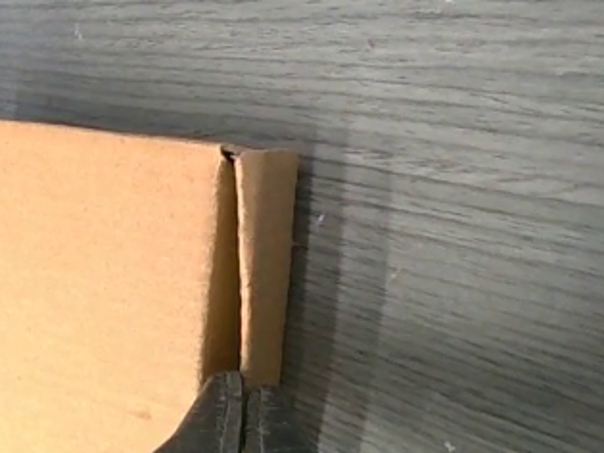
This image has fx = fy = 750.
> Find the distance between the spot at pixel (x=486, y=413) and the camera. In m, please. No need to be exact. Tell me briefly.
The distance from the camera to the spot at pixel (x=486, y=413) is 0.14 meters.
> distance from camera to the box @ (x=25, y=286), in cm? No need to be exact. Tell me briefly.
The camera is separated from the box @ (x=25, y=286) by 16 centimeters.
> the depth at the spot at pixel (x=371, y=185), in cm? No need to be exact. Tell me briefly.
From where the picture was taken, the spot at pixel (x=371, y=185) is about 15 centimeters away.
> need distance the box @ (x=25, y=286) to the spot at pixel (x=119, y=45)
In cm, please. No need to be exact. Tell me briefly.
The box @ (x=25, y=286) and the spot at pixel (x=119, y=45) are 8 centimeters apart.
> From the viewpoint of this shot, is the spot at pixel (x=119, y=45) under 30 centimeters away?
yep
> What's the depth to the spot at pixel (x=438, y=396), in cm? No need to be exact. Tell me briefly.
In this image, the depth of the spot at pixel (x=438, y=396) is roughly 14 centimeters.
